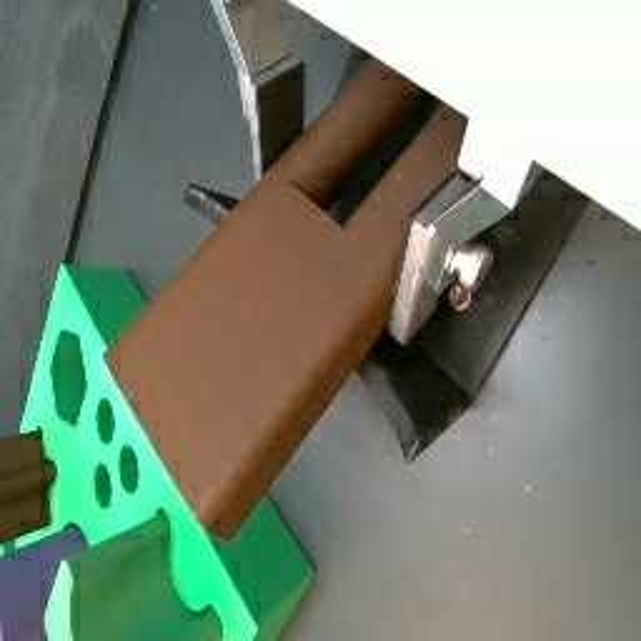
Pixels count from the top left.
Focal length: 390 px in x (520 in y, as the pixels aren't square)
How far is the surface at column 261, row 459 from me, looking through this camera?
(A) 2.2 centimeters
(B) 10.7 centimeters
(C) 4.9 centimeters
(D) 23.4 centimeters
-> (B)
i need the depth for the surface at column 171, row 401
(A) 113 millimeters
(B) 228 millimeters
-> (A)
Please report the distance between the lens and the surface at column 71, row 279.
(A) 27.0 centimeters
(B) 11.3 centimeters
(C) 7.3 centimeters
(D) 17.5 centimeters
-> (A)
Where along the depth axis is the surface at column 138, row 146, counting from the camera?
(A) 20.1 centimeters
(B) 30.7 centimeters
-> (B)
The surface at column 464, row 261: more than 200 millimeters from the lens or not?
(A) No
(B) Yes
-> (A)
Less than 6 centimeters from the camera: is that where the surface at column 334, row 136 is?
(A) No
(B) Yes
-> (A)
